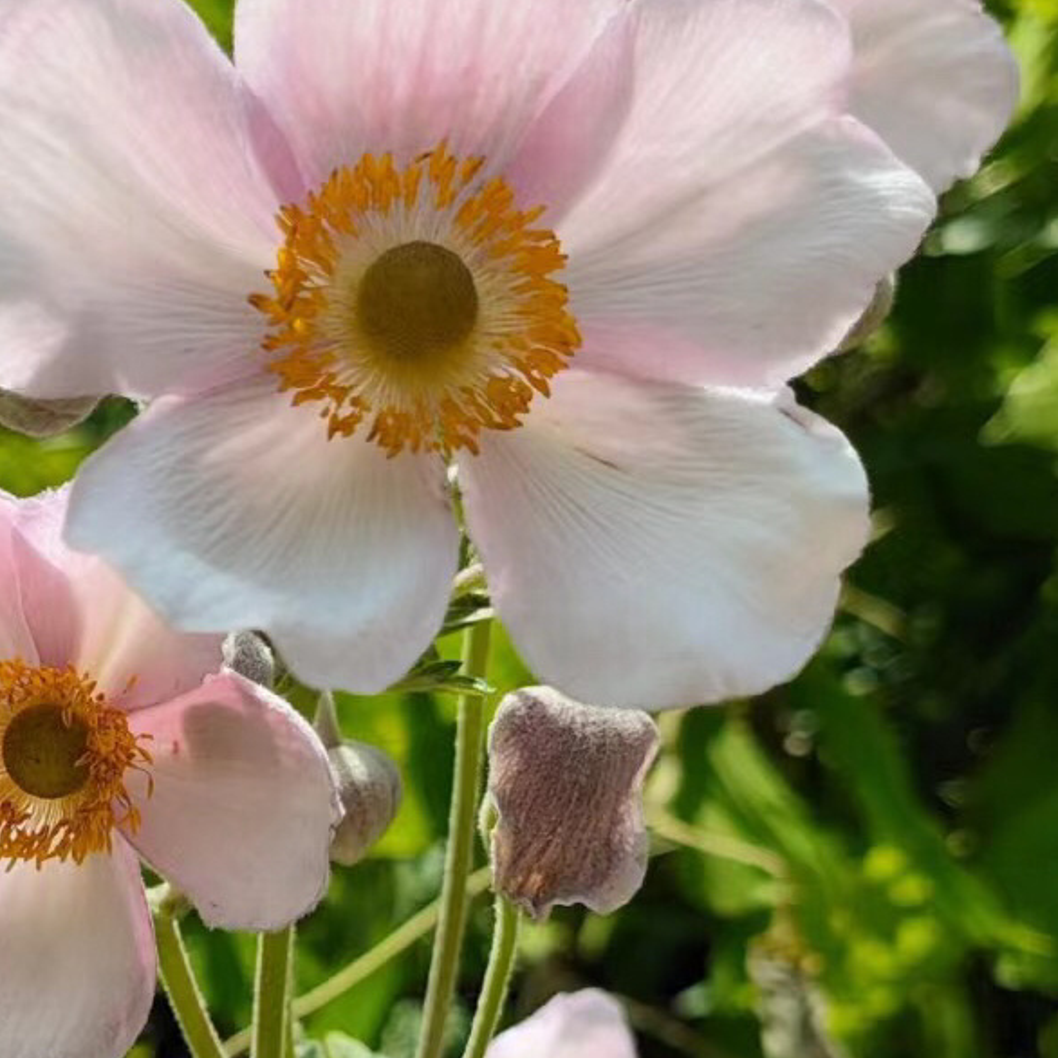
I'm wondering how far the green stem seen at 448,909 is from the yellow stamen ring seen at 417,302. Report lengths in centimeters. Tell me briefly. ~4.5 centimeters
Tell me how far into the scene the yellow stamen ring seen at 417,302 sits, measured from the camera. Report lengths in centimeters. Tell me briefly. Approximately 18.4 centimeters.
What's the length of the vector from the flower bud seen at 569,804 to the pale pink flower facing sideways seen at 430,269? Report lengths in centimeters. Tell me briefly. approx 3.6 centimeters
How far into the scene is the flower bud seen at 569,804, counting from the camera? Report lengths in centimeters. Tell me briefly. Looks like 18.9 centimeters.
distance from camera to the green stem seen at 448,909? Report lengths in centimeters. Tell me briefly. Depth: 20.6 centimeters.
